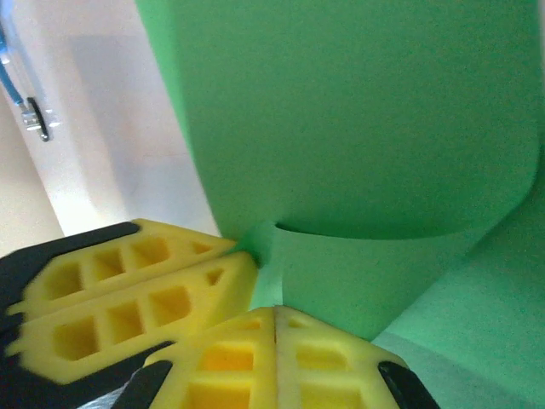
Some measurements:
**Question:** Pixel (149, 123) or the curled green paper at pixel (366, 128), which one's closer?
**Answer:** Should be the curled green paper at pixel (366, 128).

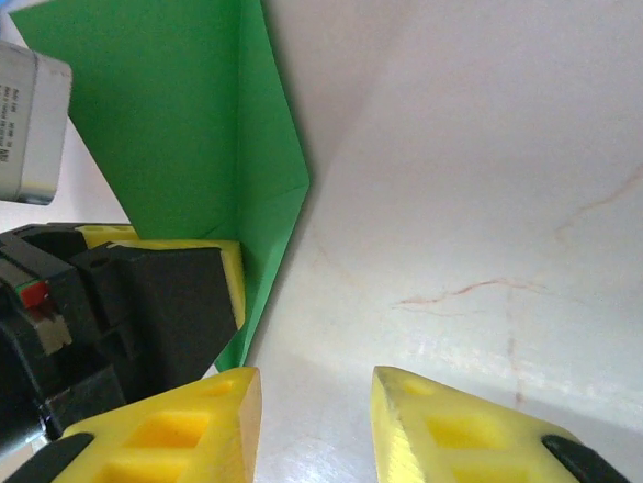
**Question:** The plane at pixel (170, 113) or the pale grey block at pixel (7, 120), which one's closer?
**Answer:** Should be the pale grey block.

